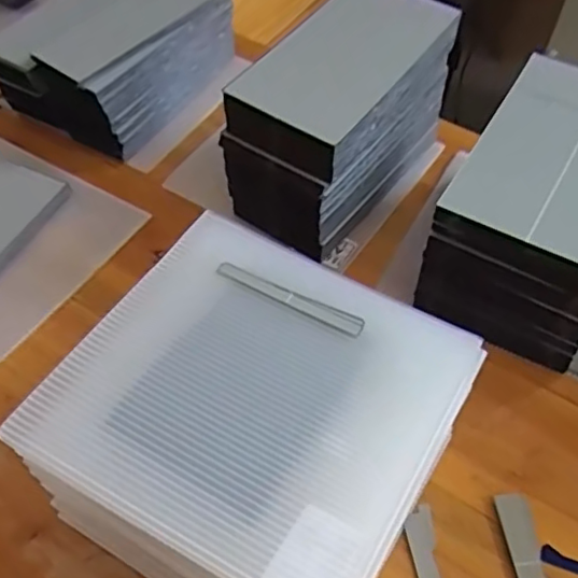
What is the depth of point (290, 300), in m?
0.32
